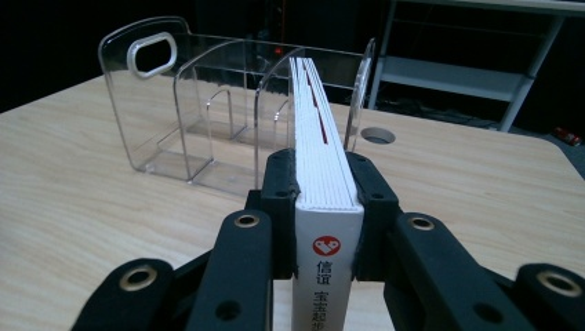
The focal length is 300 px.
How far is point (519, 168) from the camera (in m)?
0.378
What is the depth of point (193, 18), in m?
1.581
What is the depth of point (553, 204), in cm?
32.4
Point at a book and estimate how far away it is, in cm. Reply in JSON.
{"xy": [327, 207], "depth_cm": 7.5}
